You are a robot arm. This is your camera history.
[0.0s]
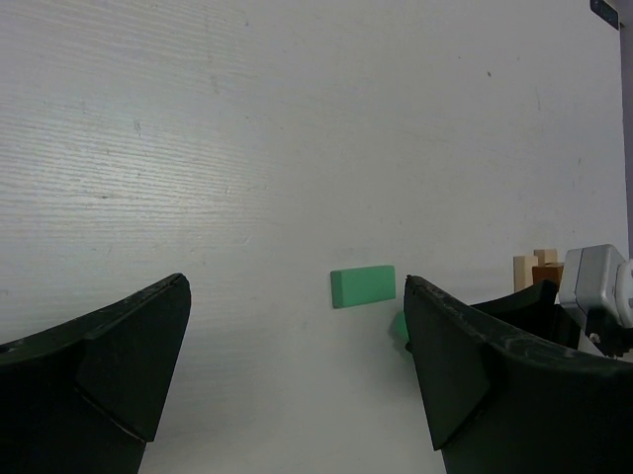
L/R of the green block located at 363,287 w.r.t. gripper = right
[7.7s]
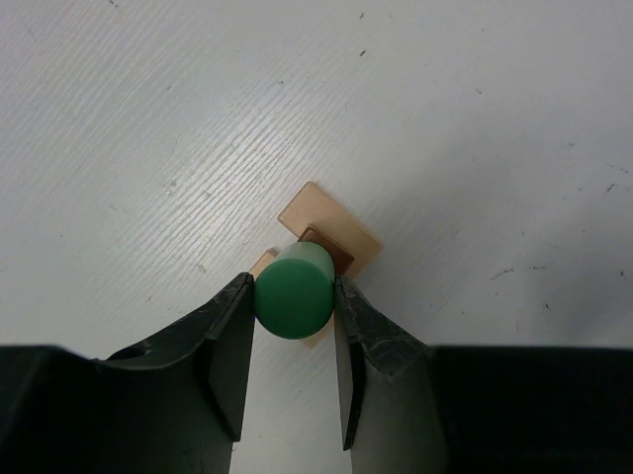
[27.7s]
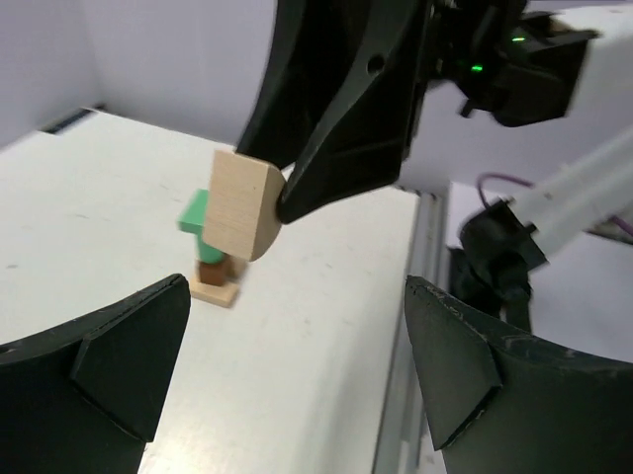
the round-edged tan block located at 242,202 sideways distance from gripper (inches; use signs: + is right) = -0.9
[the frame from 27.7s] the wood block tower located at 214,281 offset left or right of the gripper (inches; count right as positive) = -4.4
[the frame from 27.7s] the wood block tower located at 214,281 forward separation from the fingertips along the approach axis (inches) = 7.1
